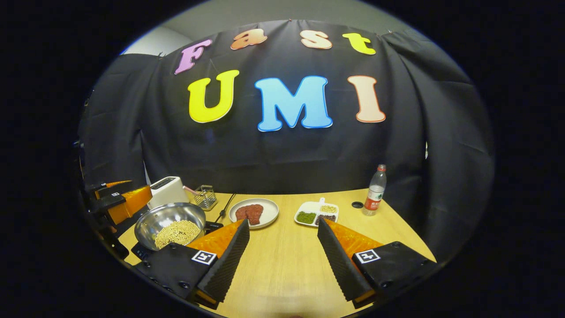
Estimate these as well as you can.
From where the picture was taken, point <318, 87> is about 0.588 meters away.
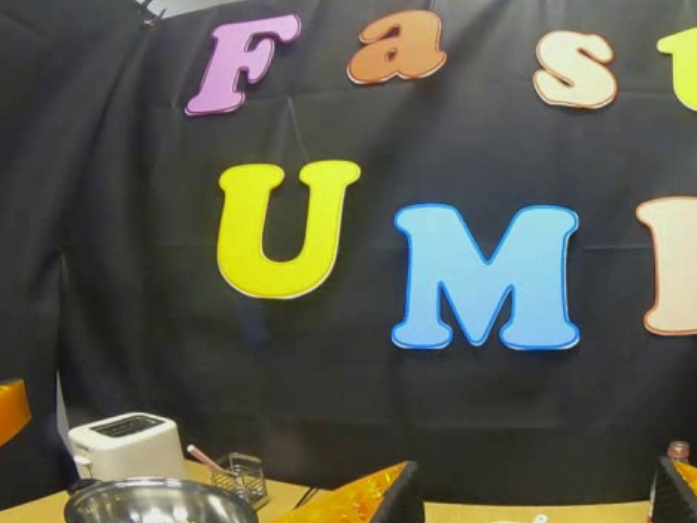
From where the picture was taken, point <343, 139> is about 1.040 meters away.
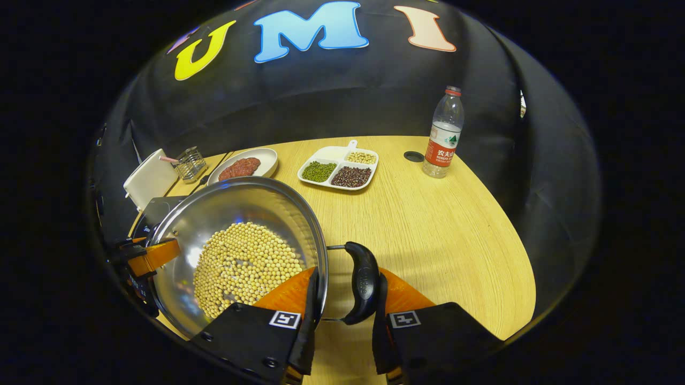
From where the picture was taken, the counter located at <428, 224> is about 0.260 meters away.
